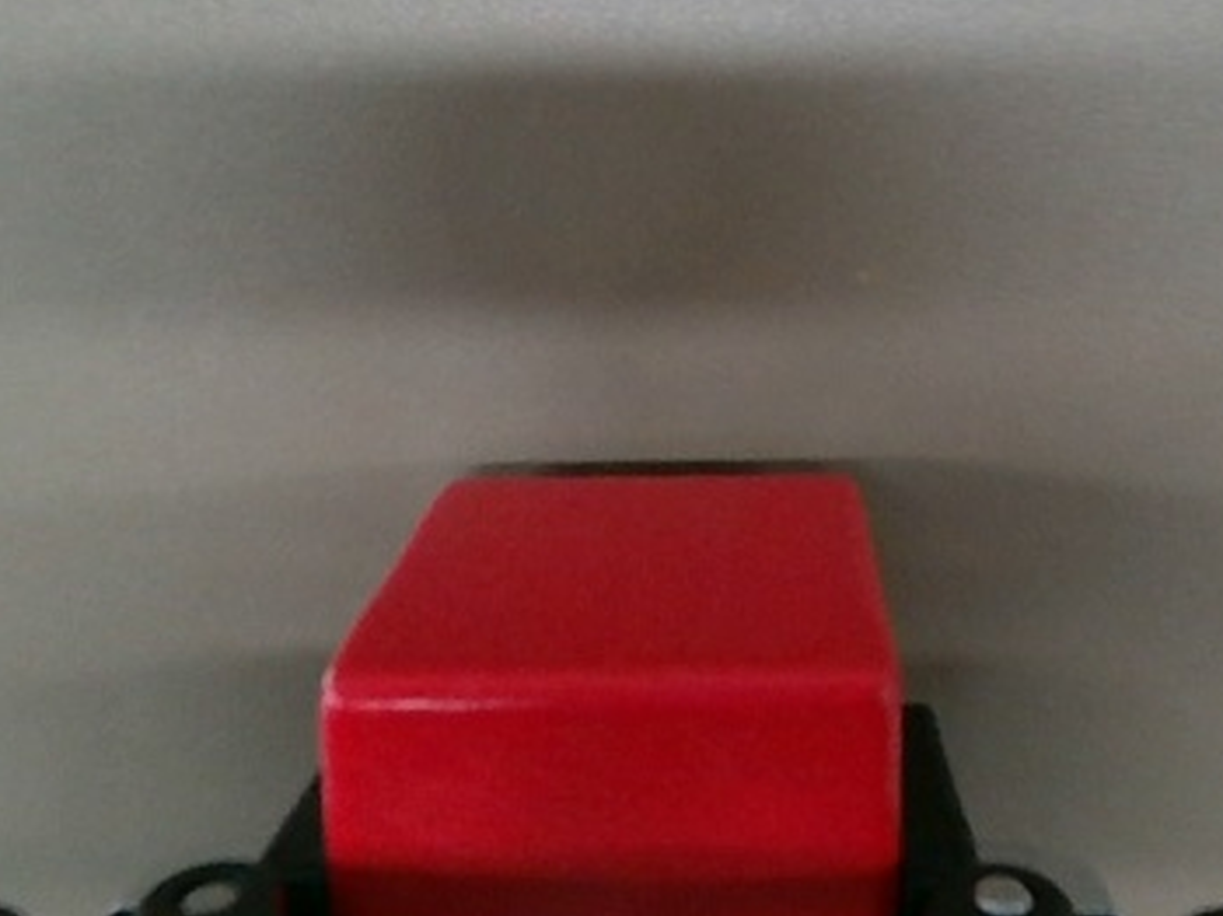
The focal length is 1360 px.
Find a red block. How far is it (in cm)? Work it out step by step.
Position in the image: (613, 718)
Edges: (326, 781), (899, 781)
Apparent size = 899 − 326 = 573 px
Actual size ≈ 4.6 cm
Distance = focal length × actual size ÷ apparent size = 1360 × 4.6 ÷ 573 = 10.9 cm
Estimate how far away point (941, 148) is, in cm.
15.4
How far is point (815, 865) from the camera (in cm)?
10.9
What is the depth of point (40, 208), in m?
0.156
